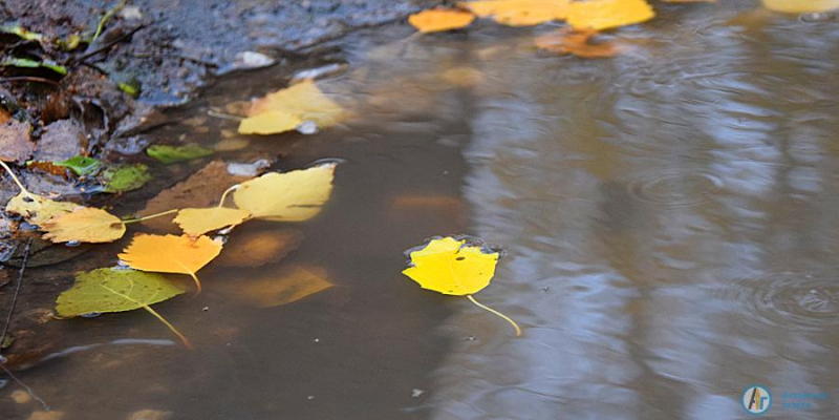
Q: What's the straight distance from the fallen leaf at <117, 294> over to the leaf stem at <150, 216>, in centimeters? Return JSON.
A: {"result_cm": 7.5}
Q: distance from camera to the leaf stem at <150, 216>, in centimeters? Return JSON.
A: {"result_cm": 68.8}
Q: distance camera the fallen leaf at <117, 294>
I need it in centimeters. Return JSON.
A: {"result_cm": 62.3}
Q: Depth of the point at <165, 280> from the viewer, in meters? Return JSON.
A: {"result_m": 0.635}
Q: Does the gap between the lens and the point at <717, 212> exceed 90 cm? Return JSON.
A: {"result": false}
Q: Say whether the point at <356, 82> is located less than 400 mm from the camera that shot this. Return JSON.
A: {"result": false}
